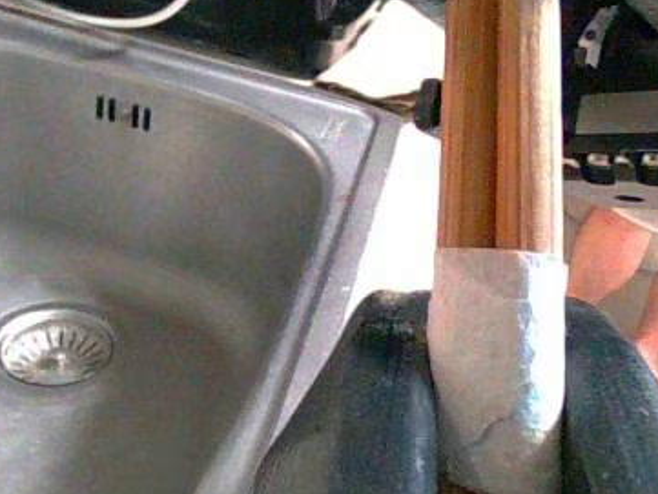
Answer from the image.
Q1. How far does point x=117, y=299 lie from the point of view of this shot (centimetres)?
A1. 58.4

Q2. Please tell me the depth of point x=201, y=221 as seen from the camera. (in centimetres)
A2. 55.4

Q3. Work out how far point x=369, y=329 is from the camera's viewpoint. (in centimetres)
A3. 7.6

Q4. 7 centimeters: is point x=644, y=141 farther than that from the camera?
A4. yes

